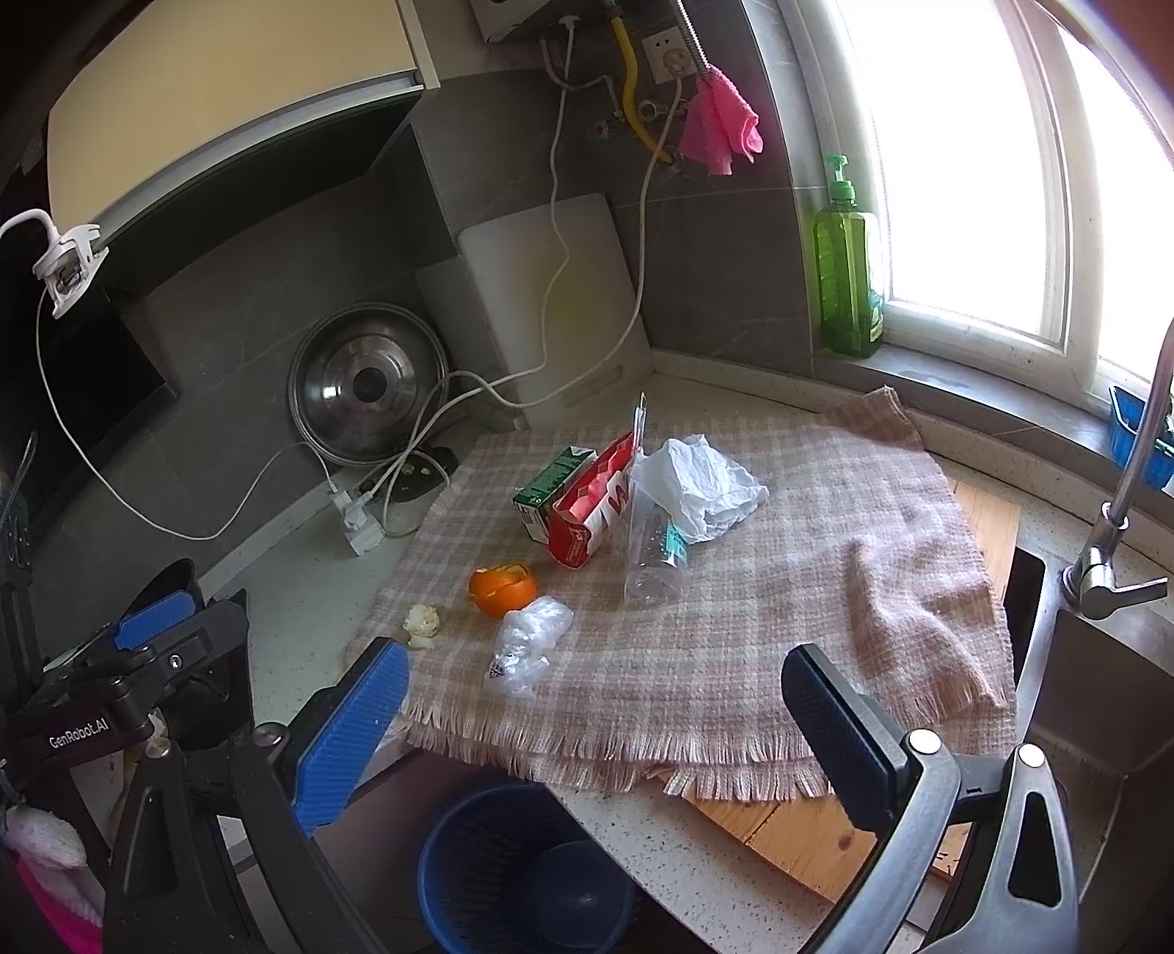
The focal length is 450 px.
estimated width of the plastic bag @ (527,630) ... 2 inches
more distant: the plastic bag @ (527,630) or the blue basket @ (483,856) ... the blue basket
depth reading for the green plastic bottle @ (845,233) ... 18 inches
